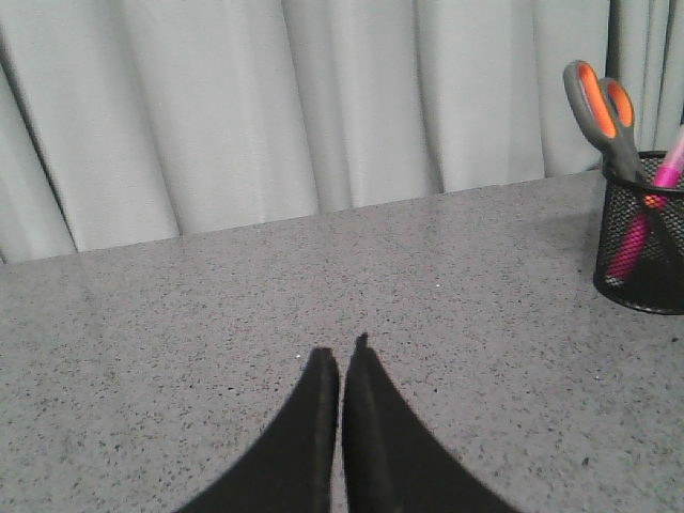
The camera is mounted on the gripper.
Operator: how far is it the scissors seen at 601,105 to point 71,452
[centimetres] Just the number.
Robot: 42.0
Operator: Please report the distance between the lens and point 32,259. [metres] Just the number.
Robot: 0.561
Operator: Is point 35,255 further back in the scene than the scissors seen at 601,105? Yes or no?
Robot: Yes.
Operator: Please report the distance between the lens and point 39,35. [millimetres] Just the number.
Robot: 468
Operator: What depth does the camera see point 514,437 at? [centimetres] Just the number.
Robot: 29.1
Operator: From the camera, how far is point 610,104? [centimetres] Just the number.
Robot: 40.1
